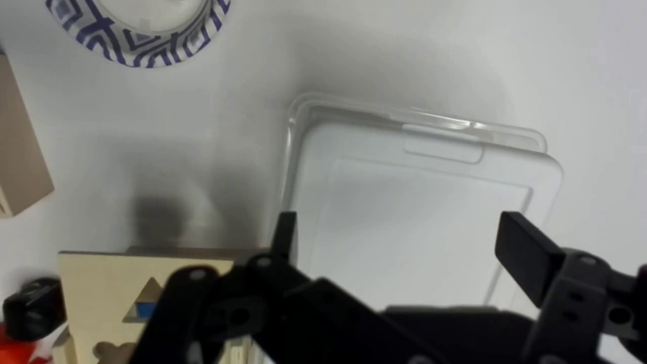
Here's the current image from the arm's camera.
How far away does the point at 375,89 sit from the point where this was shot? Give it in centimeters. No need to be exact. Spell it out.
thirty-six centimetres
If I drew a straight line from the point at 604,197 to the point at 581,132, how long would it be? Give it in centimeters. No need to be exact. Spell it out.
ten centimetres
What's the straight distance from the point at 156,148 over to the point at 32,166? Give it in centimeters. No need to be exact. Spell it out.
eleven centimetres
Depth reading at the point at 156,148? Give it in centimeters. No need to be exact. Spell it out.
thirty-six centimetres
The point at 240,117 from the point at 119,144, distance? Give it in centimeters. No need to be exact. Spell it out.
twelve centimetres
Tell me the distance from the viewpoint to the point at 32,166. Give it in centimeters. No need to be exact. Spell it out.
thirty-four centimetres
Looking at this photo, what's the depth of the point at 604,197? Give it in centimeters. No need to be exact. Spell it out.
forty-four centimetres
